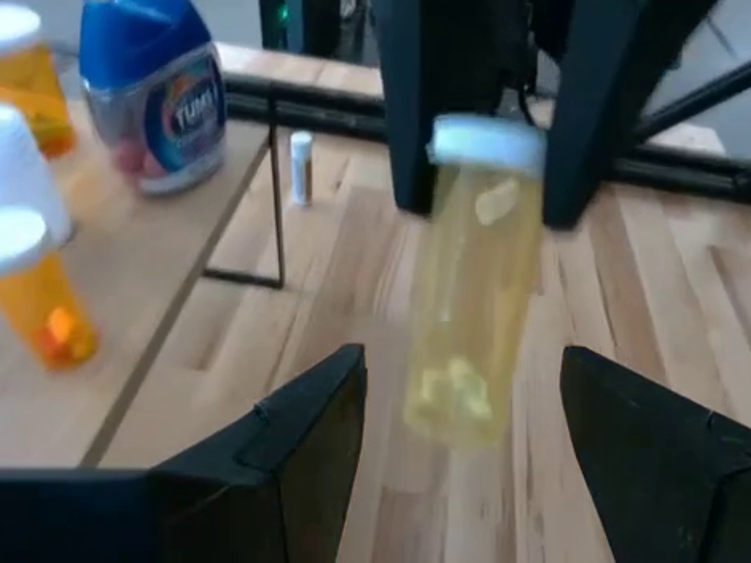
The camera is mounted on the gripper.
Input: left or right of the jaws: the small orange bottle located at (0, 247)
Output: left
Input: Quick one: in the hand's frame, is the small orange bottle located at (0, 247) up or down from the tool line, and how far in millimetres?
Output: up: 11
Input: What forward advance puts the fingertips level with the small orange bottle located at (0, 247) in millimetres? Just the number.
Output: 57
